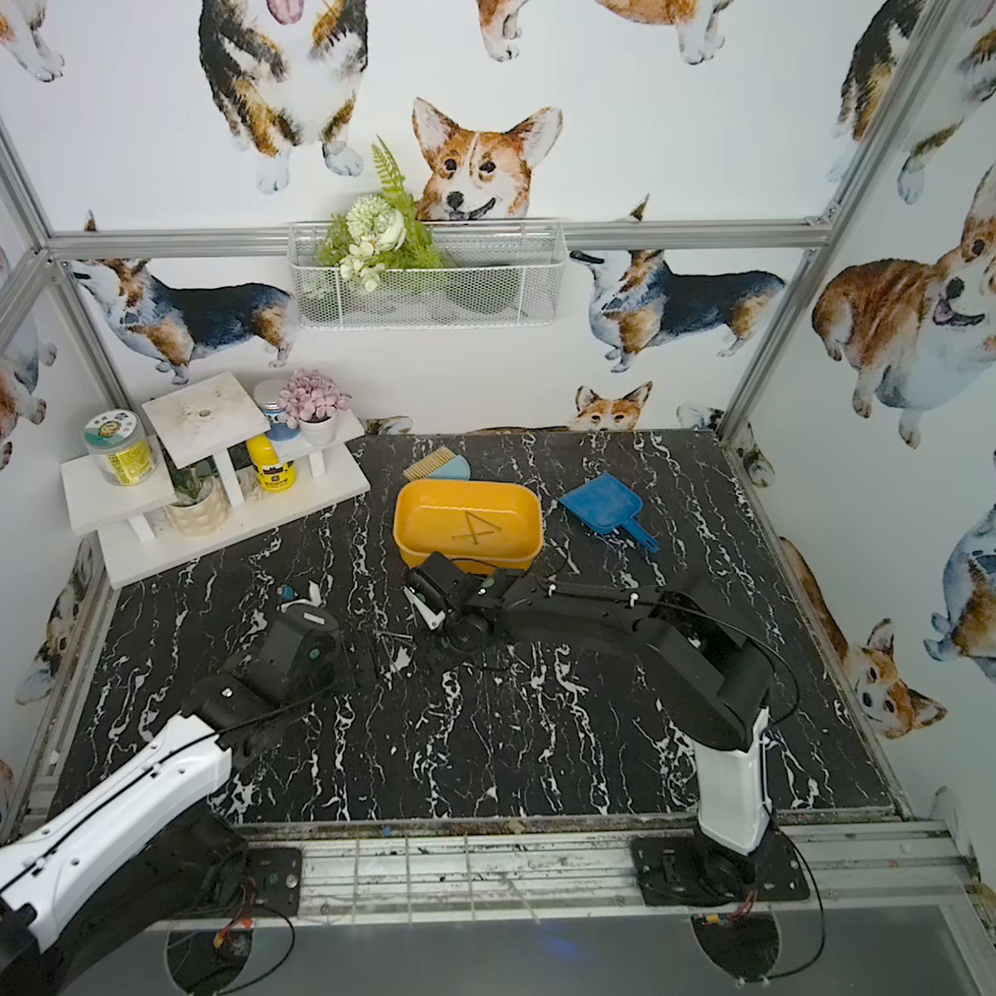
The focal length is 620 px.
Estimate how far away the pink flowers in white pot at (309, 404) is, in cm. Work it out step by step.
Endpoints: (283, 388), (335, 421)
Real span ≈ 9.4 cm
Span in the image = √((335 - 283)² + (421 - 388)²) = 62 px
Depth = focal length · real span / span in the image = 620 · 9.4 / 62 = 94.0 cm
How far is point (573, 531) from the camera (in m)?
1.097
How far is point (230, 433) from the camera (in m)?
0.943
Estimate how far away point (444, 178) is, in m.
0.900
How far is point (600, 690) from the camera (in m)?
0.910
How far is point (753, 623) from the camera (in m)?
0.978
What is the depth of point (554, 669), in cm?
92.9
